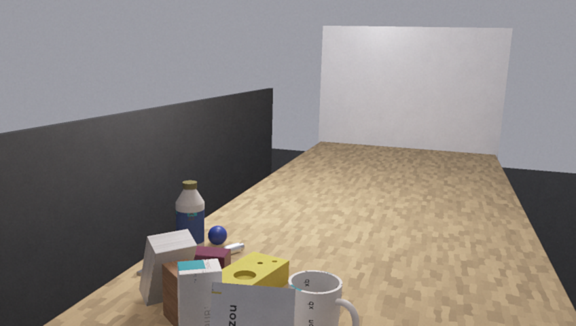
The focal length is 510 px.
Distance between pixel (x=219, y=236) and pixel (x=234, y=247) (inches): 2
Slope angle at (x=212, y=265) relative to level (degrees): 0
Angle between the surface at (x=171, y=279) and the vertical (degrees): 0
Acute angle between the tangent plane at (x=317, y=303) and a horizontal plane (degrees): 89
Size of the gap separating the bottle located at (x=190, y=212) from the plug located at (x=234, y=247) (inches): 2
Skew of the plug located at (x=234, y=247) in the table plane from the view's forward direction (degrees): 47
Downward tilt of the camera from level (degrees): 12
